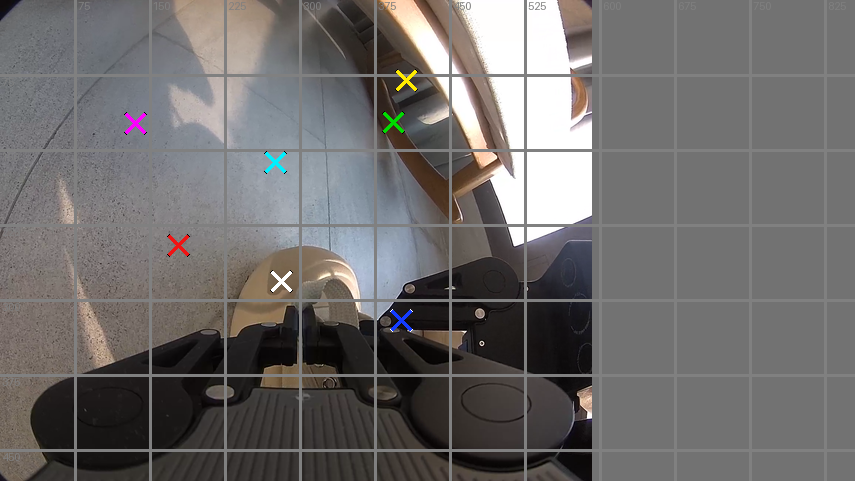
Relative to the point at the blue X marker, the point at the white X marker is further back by 3.4 cm.
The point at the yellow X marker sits 75.6 cm from the camera.
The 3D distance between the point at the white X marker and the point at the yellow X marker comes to 88.5 cm.
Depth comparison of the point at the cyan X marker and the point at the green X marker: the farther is the point at the green X marker.
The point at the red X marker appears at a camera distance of 19.0 cm.
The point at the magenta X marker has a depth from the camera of 18.5 cm.
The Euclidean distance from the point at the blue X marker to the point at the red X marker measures 16.2 cm.
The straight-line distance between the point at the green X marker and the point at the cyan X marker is 50.5 cm.
